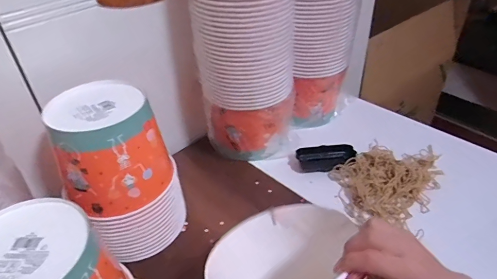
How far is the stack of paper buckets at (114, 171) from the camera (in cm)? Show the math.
Opposite edges: (81, 84), (154, 255)
Actual size ~ 27.8 cm
Apparent size = sqrt((154 - 81)**2 + (255 - 84)**2) = 186 px
Focal length ~ 370 px
Distance from the camera = focal length * actual size / apparent size = 370 * 27.8 / 186 = 55.3 cm
